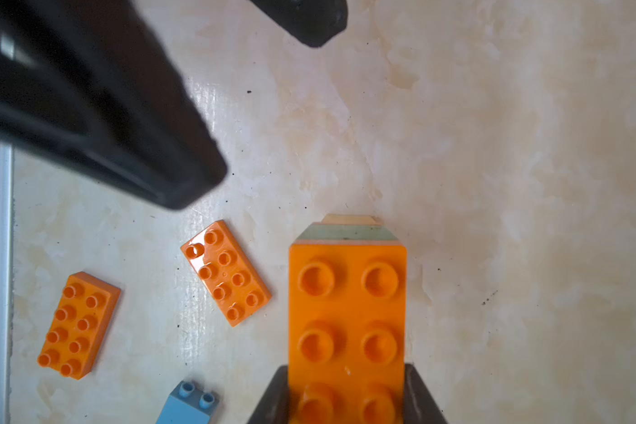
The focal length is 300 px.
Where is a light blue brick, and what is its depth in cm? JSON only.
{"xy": [190, 406], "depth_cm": 21.1}
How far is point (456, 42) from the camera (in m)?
0.213
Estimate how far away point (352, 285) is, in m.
0.076
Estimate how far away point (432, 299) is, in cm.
22.3
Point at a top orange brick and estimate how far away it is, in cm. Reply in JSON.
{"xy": [217, 259], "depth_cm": 20.9}
